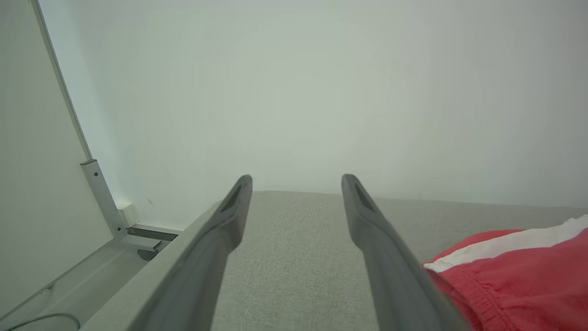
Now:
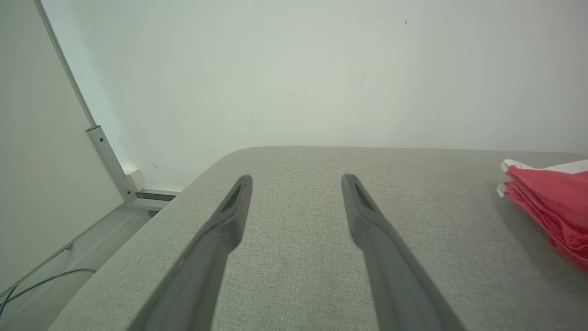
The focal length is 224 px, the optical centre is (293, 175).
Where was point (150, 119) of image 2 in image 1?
[147, 154]
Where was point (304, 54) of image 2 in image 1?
[306, 99]
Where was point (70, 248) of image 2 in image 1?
[51, 288]
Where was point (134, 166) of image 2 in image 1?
[128, 200]
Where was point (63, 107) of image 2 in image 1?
[60, 141]
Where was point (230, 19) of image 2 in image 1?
[233, 62]
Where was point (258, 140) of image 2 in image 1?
[257, 181]
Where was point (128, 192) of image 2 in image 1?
[119, 228]
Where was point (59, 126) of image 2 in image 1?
[53, 160]
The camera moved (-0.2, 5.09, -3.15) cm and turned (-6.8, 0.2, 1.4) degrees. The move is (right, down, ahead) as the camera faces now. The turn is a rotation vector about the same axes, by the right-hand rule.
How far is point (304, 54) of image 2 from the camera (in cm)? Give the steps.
Match in image 1: (306, 99)
Lens distortion: small
Without the rotation = (306, 99) rotated by (6.8, -0.2, -1.4) degrees = (304, 68)
Parallax in y = 68 - 54 = 14 px
Pixels from centre = 68 - 175 = -107 px
Depth = (focal length × move down - pixels from centre × move ahead) / parallax = (224 × 5.09 - (-107) × (-3.15)) / 14 = (1140.16 - 337.05) / 14 = 803.11 / 14 = 57.4 cm
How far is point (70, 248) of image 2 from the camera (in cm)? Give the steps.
Match in image 1: (51, 288)
Lens distortion: too large to triangulate
Depth ≈ 72.6 cm
